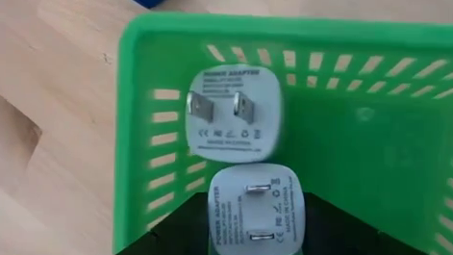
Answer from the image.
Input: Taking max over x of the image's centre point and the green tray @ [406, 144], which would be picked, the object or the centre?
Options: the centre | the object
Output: the object
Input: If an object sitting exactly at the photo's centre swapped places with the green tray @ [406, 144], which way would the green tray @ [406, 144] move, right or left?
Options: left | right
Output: left
